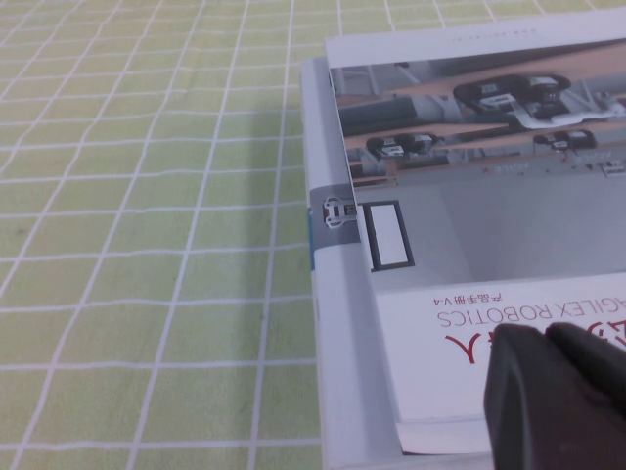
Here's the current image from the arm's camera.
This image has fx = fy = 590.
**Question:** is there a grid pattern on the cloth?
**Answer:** yes, there is

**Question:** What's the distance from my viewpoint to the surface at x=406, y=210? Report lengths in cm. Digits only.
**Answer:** 26.5

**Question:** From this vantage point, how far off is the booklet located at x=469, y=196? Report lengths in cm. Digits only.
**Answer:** 27.4

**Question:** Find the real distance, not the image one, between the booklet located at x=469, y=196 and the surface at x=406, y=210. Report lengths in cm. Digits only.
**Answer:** 3.3

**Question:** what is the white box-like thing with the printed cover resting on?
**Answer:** a green checked cloth

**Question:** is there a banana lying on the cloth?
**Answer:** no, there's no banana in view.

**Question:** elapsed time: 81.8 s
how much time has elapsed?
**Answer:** 81.8 seconds

